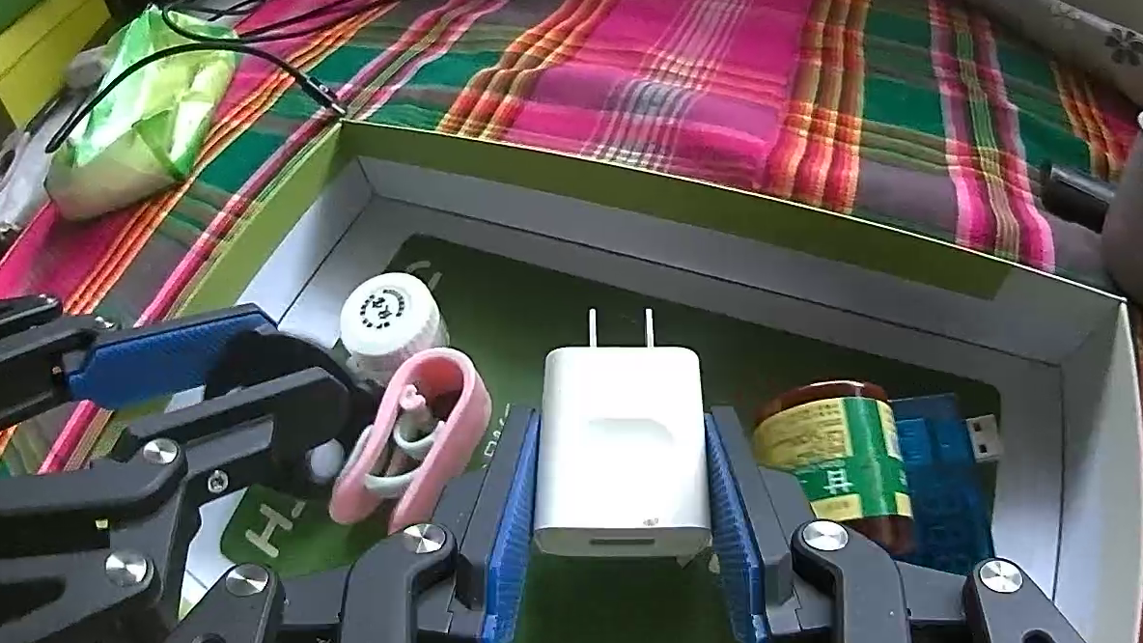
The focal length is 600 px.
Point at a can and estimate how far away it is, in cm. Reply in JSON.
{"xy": [836, 446], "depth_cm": 10.4}
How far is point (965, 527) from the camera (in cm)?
10.4
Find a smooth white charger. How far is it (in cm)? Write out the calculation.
Pixel: (624, 446)
Edges: (540, 430), (704, 438)
Apparent span = √((704 - 540)² + (438 - 430)²) = 164 px
Physical span ≈ 3.1 cm
Depth = focal length · physical span / apparent span = 600 · 3.1 / 164 = 11.3 cm
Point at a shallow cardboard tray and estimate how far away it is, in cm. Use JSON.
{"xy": [1092, 446], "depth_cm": 11.1}
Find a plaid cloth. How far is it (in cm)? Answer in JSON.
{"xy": [678, 82], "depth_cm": 23.7}
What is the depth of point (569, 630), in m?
0.113
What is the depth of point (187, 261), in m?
0.193
